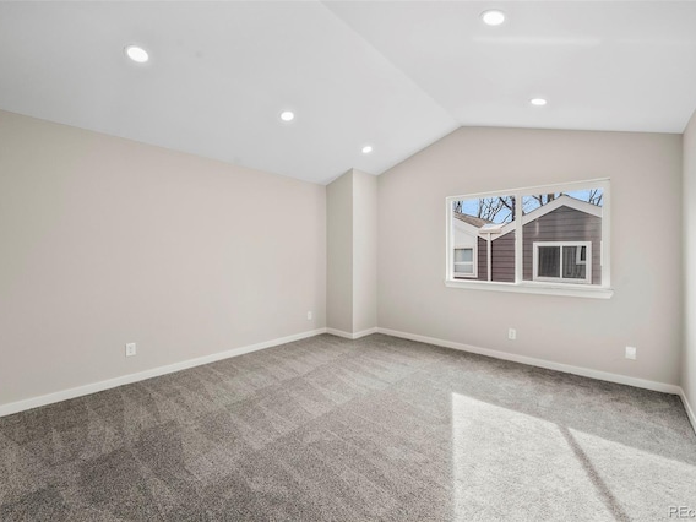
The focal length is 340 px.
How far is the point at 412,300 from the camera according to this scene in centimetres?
486

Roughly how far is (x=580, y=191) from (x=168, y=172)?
4.33 meters

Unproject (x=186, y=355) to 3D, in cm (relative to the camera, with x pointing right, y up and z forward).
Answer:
(-176, -104, 378)

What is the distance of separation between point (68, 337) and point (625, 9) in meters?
4.43

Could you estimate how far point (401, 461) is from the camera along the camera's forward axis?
81.2 inches

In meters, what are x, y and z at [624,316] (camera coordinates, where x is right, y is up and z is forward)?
(2.64, -0.53, 3.20)

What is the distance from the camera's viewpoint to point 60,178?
2.97 metres

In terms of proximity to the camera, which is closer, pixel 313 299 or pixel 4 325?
pixel 4 325

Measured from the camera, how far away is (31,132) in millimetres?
2831

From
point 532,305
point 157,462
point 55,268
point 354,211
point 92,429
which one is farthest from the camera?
point 354,211

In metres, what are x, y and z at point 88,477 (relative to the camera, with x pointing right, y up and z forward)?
(-1.46, -1.22, 1.96)

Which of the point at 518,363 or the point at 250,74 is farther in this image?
the point at 518,363

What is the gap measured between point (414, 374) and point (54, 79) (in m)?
3.89

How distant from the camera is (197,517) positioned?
64.7 inches

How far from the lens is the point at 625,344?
319 cm

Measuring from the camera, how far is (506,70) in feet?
8.16

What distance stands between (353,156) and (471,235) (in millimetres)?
1882

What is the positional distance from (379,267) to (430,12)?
362cm

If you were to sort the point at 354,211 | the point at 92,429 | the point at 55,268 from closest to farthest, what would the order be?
the point at 92,429 < the point at 55,268 < the point at 354,211

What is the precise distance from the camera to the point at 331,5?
2192 mm

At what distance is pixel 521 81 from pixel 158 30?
8.53 ft

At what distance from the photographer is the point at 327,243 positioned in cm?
528

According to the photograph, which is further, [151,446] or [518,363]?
[518,363]
